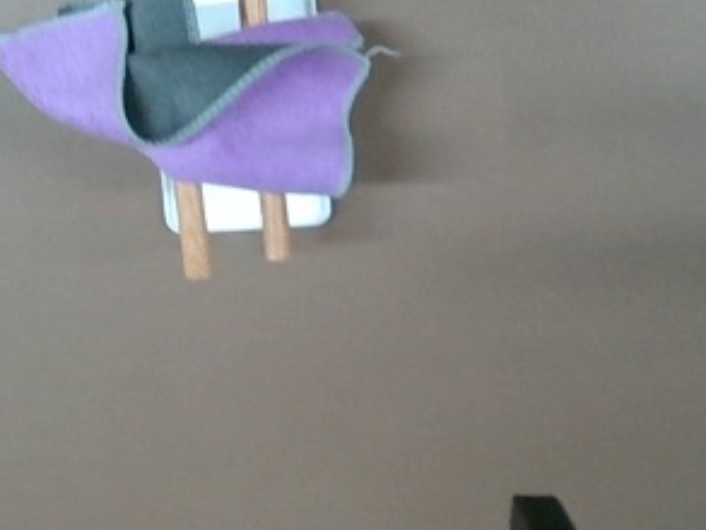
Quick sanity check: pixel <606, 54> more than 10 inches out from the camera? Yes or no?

Yes

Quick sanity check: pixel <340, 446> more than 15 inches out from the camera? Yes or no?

Yes

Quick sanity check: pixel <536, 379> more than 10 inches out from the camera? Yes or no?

Yes

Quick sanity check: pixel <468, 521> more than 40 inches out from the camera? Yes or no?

No

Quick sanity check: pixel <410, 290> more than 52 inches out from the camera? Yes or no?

No

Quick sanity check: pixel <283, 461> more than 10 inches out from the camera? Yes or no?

Yes

